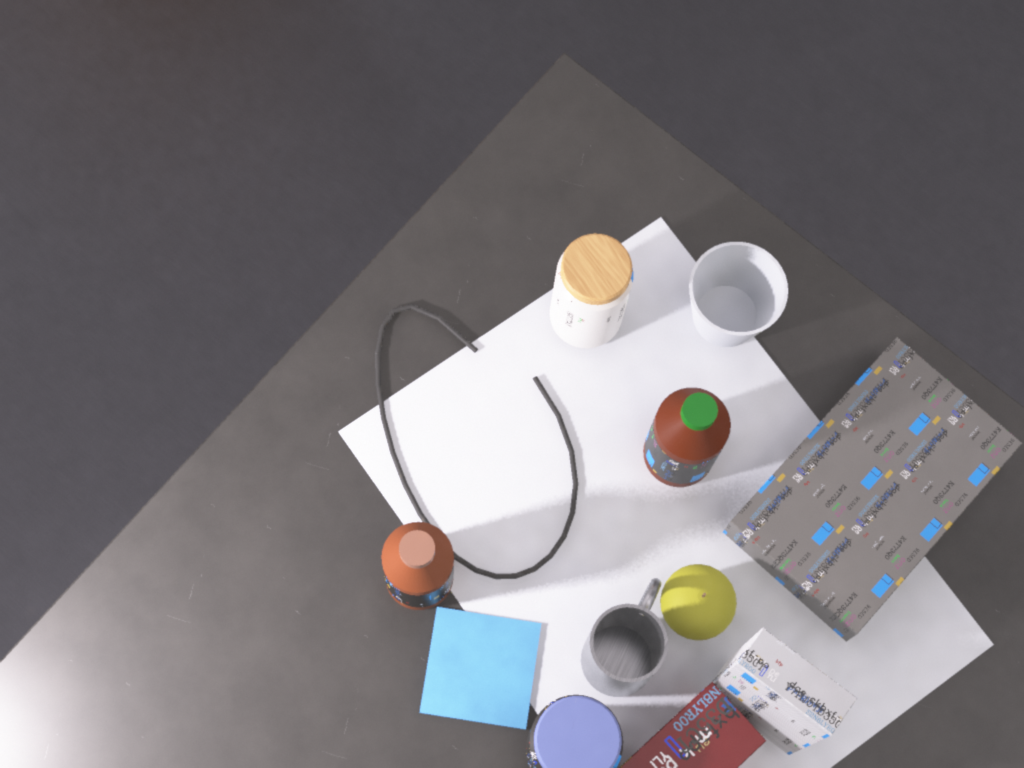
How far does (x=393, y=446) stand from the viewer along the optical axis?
5.394 ft

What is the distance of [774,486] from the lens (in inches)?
62.99

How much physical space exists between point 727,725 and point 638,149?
56.8 centimetres

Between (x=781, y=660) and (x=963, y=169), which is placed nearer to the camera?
(x=781, y=660)

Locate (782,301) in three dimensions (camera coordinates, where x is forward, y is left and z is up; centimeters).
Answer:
(162.1, -24.5, 7.5)

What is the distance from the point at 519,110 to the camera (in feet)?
5.743

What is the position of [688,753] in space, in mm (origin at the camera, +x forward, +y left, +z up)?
(1506, -148, -310)

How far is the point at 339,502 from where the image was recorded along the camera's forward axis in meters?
1.634

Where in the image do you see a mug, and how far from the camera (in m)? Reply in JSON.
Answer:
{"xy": [625, 646], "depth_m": 1.600}

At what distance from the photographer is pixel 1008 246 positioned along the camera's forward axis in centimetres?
274.7

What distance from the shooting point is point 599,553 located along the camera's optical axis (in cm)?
162.7

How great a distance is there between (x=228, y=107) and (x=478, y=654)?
1.413 meters

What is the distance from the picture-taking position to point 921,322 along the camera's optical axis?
2.708 m

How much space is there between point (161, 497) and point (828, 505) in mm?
602

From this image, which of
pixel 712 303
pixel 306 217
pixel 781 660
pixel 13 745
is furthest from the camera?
pixel 306 217

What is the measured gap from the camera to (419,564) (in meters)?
1.486

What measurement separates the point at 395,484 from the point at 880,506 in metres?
0.437

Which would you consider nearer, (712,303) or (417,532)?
(417,532)
